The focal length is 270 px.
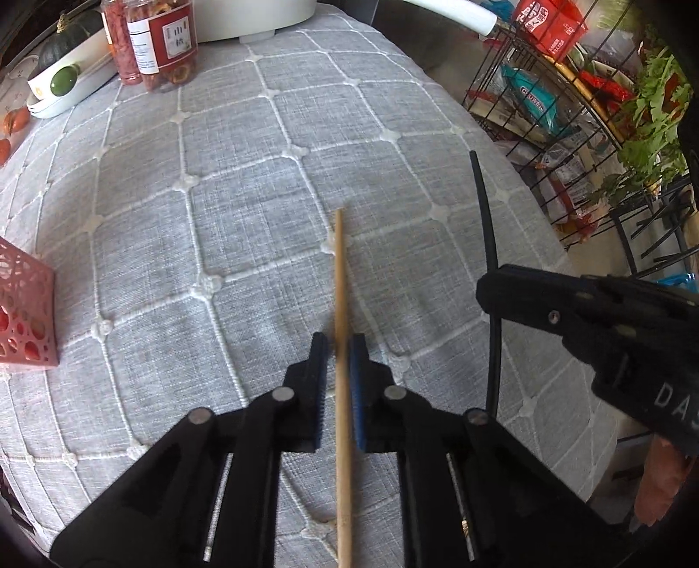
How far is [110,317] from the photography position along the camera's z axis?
0.351ft

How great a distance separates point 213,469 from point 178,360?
7.3 centimetres

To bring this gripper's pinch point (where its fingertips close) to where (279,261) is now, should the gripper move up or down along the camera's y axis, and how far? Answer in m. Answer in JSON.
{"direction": "up", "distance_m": 0.041}

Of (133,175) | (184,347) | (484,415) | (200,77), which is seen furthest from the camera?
(200,77)

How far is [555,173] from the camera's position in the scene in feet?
0.800

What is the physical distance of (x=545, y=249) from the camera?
0.549 feet

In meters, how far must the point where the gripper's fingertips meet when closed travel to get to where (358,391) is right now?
0.045

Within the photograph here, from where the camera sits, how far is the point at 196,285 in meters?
0.122

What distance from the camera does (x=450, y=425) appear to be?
66mm

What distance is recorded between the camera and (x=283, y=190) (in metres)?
0.148

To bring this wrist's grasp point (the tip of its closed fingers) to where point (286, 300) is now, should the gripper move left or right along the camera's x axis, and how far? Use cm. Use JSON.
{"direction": "left", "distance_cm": 2.5}

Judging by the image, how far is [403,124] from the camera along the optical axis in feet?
0.599

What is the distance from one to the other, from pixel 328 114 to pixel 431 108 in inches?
3.90

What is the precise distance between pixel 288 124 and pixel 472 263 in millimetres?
153

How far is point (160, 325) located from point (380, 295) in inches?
4.53

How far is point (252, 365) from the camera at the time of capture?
11.6 centimetres

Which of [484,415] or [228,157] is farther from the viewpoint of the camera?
[228,157]

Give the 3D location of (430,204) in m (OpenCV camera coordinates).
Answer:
(0.059, -0.045, 0.162)

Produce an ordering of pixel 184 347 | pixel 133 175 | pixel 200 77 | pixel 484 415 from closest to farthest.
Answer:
1. pixel 484 415
2. pixel 184 347
3. pixel 133 175
4. pixel 200 77

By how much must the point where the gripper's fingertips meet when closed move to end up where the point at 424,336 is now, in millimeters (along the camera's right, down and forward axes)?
(46, -3, 3)

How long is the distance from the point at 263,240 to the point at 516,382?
0.173m

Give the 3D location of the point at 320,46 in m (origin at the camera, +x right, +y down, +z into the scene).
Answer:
(-0.018, -0.243, 0.208)

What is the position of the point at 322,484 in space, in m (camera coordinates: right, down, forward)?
(-0.007, 0.101, 0.101)

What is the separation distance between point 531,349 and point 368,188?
151 mm

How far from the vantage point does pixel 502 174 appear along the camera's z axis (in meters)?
0.186

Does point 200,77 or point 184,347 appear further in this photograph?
point 200,77

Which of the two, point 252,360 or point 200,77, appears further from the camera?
point 200,77
